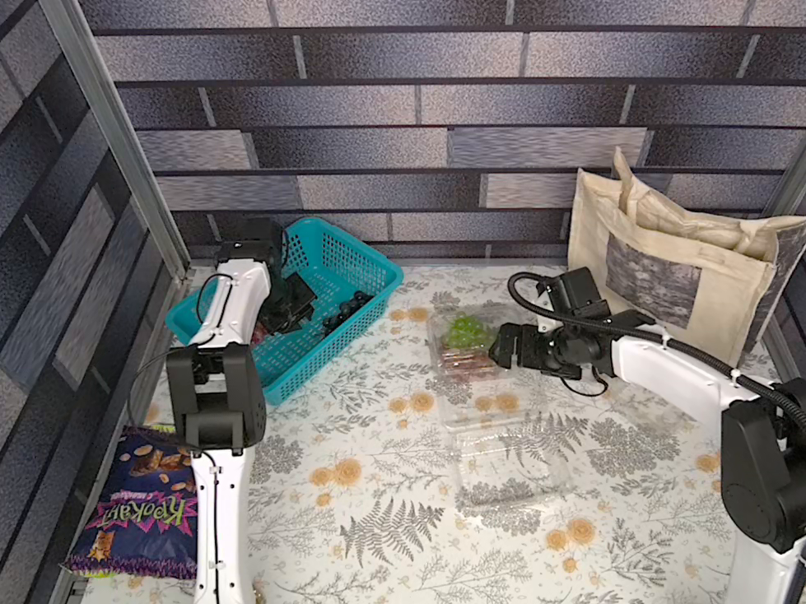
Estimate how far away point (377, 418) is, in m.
1.01
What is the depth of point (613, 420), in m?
1.00
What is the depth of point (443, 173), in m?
1.12
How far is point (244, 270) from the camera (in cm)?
80.5
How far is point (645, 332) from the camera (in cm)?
68.3
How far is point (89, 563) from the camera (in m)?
0.82
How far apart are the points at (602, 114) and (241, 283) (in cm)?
67.0
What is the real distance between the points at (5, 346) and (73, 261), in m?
0.19
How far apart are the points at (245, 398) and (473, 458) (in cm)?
41.7
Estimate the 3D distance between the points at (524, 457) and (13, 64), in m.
0.91
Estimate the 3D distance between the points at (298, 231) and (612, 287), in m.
0.61
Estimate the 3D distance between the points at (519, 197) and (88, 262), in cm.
76.3
